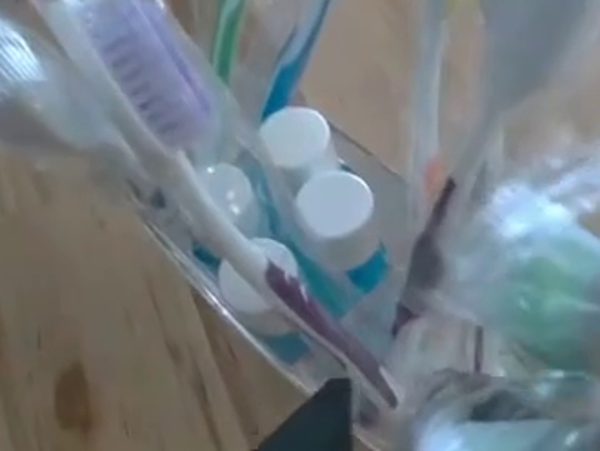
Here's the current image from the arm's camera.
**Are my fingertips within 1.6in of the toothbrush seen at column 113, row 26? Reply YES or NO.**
NO

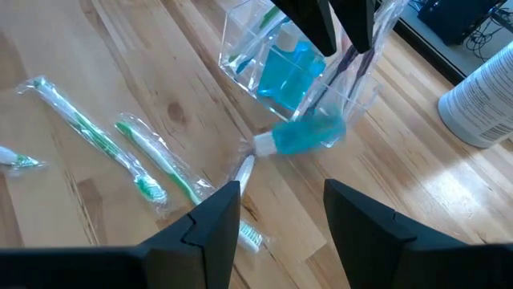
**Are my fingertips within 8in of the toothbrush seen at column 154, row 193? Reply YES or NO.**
YES

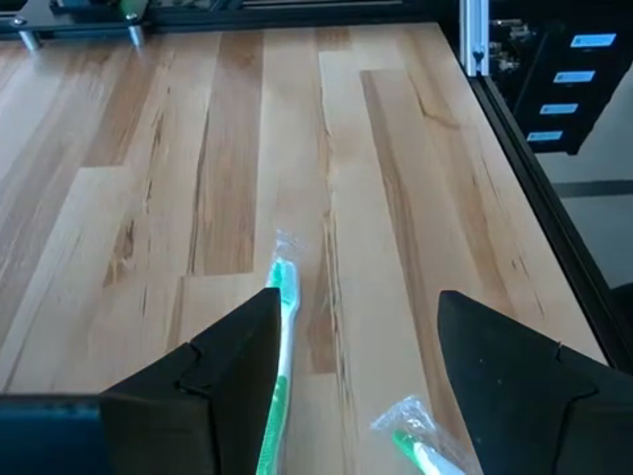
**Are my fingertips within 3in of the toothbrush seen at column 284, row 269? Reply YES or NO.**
NO

